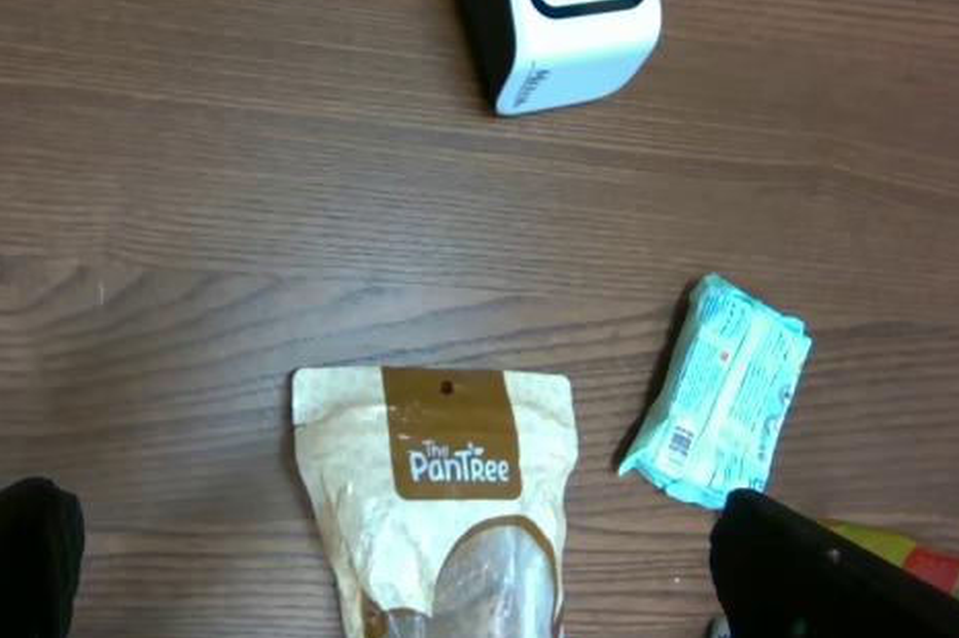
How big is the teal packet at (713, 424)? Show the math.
Physical span ~ 11.8 cm
Endpoints: (683, 499), (763, 305)
Apparent span = sqrt((763 - 683)**2 + (499 - 305)**2) = 210 px
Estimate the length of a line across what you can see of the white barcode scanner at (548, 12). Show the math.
Physical span ~ 10.6 cm
Endpoints: (464, 12), (659, 12)
Apparent span = 659 - 464 = 195 px
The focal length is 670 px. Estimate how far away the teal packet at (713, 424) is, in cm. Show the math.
Distance = focal length * physical span / apparent span = 670 * 11.8 / 210 = 37.6 cm
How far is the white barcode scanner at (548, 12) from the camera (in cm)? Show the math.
Distance = focal length * physical span / apparent span = 670 * 10.6 / 195 = 36.4 cm
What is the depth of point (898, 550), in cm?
32.3
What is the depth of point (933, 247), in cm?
45.3
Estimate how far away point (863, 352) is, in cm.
42.3
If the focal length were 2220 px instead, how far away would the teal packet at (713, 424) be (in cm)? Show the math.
Distance = focal length * physical span / apparent span = 2220 * 11.8 / 210 = 124.7 cm
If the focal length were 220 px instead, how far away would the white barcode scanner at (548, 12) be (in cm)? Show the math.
Distance = focal length * physical span / apparent span = 220 * 10.6 / 195 = 12.0 cm
